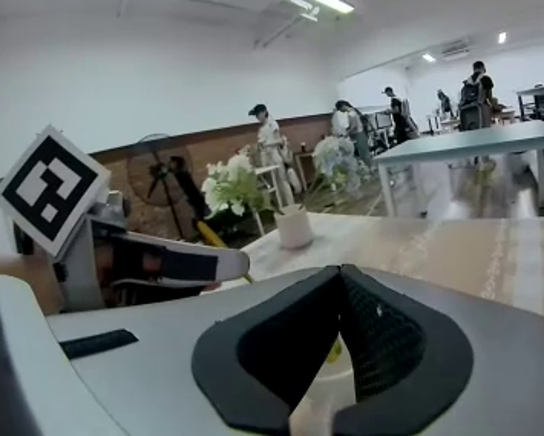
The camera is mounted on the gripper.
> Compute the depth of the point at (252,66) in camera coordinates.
324.7 cm
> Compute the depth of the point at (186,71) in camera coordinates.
276.4 cm
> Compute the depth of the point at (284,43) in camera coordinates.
346.5 cm
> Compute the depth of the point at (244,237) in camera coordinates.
269.8 cm
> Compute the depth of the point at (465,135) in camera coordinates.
116.3 cm
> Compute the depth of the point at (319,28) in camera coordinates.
340.7 cm
